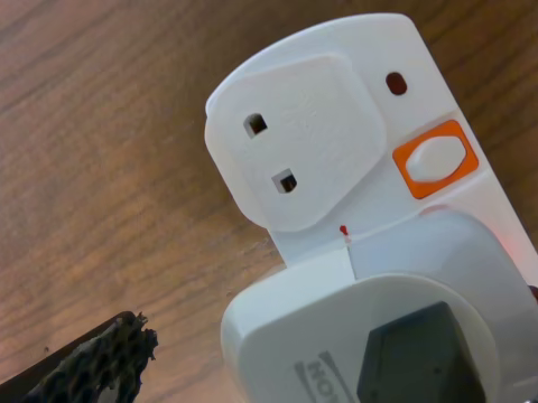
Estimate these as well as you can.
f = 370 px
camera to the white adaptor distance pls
10.0 centimeters
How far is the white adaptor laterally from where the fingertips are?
0.9 centimeters to the right
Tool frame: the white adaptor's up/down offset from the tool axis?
4.2 centimeters up
